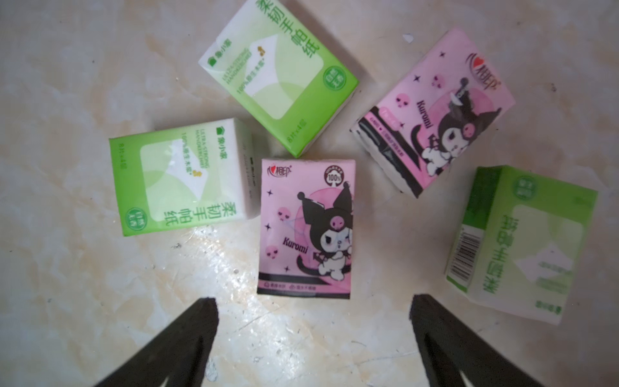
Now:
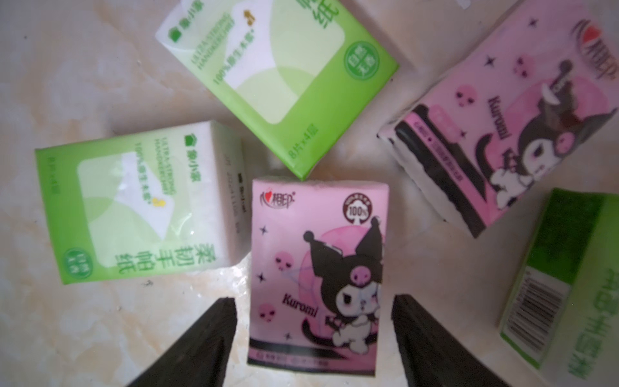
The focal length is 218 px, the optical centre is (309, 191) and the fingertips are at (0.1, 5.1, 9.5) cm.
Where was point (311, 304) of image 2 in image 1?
[303, 244]
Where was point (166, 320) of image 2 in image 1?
[191, 275]
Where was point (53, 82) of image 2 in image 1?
[111, 93]
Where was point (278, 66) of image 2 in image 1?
[280, 82]
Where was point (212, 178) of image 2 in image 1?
[235, 156]
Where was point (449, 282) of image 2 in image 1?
[408, 239]
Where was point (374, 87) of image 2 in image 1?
[342, 95]
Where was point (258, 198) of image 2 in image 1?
[265, 171]
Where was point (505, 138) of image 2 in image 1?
[429, 127]
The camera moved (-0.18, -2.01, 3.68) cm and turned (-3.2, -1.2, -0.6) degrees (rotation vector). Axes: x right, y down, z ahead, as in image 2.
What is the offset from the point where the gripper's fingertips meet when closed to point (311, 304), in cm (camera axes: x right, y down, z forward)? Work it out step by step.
Same point in image 1: (303, 244)
Lens distortion: small
Corrected for the turn = (303, 244) rotated by (3.2, 1.2, 0.6) degrees = (307, 231)
Disparity in y = 231 - 304 = -73 px
Pixels from centre = 231 - 191 = 40 px
Depth = (focal length · move down - pixels from centre · move ahead) / disparity = (218 · (-2.01) - 40 · 3.68) / (-73) = (-438.18 - 147.2) / (-73) = -585.38 / (-73) = 8.0 cm
Right of the camera ≈ 0.0 cm
Down from the camera ≈ 3.9 cm
From the fingertips = (right, down, depth) - fingertips = (0.0, 3.9, 8.0) - (0.1, 5.1, 9.5) = (-0.1, -1.2, -1.5) cm
If I closed now, would that point be between the fingertips? maybe
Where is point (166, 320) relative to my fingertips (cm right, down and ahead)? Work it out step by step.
Same point in image 1: (191, 275)
Lens distortion: small
Corrected for the turn = (191, 275) rotated by (3.2, 1.2, 0.6) degrees = (198, 259)
Disparity in y = 259 - 320 = -61 px
Pixels from centre = 259 - 191 = 68 px
Depth = (focal length · move down - pixels from centre · move ahead) / disparity = (218 · (-2.01) - 68 · 3.68) / (-61) = (-438.18 - 250.24) / (-61) = -688.42 / (-61) = 11.3 cm
Right of the camera ≈ -7.5 cm
Down from the camera ≈ 6.3 cm
From the fingertips = (right, down, depth) - fingertips = (-7.5, 6.3, 11.3) - (0.1, 5.1, 9.5) = (-7.6, 1.2, 1.8) cm
If I closed now, would that point be between the fingertips? no
